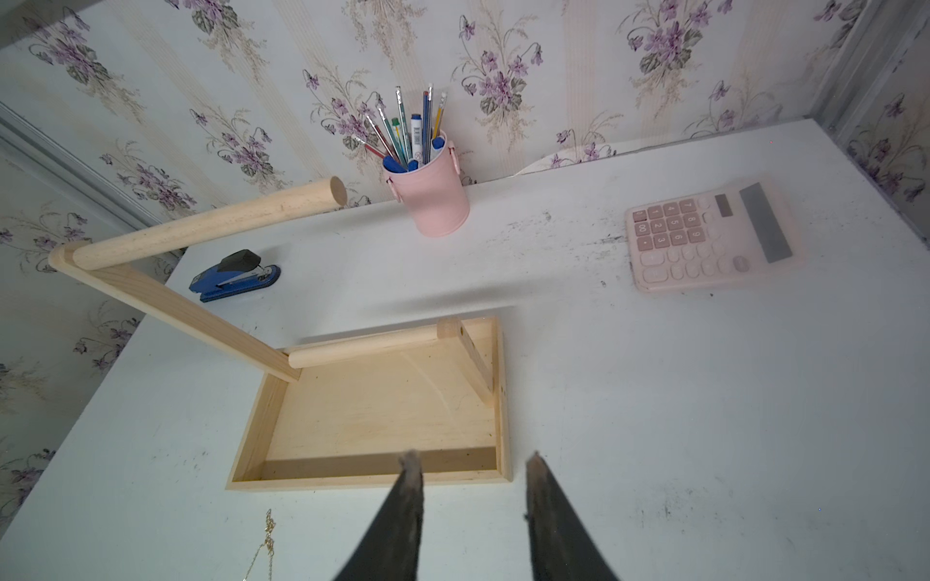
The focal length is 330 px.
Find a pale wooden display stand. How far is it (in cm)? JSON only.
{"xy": [363, 398], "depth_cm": 39.5}
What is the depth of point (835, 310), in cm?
30.7
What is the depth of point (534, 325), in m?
0.386
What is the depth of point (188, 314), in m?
0.313
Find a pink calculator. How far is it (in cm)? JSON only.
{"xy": [721, 236], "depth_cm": 35.1}
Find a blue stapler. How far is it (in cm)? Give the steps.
Pixel: (240, 275)
Opposite edges: (229, 255), (238, 293)
Apparent span = sqrt((238 - 229)^2 + (293 - 255)^2) = 39 px
Real span: about 6.4 cm
Distance from the camera = focal length * real span / apparent span = 330 * 6.4 / 39 = 54.2 cm
